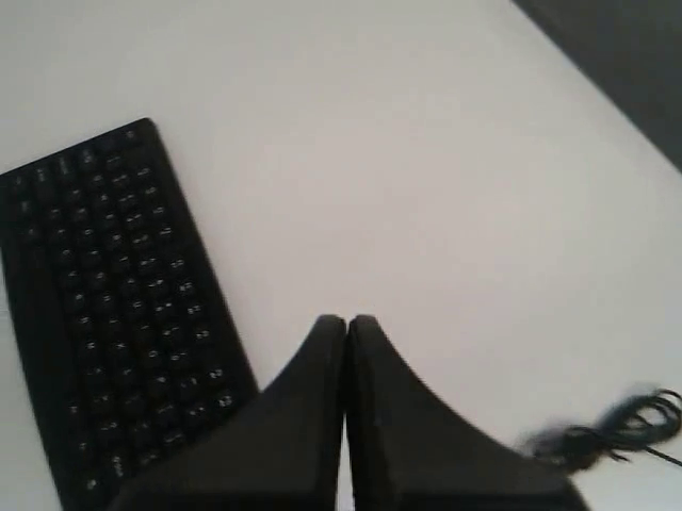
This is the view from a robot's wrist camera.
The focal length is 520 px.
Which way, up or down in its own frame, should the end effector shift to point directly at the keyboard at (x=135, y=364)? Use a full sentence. In the tool frame, the vertical direction toward the keyboard at (x=135, y=364) is down.
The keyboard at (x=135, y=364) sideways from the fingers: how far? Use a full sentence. Measured left/right from the fingertips, the keyboard sits 0.137 m left.
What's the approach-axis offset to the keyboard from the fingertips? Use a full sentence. The along-axis distance from the fingertips to the keyboard works out to 0.204 m.
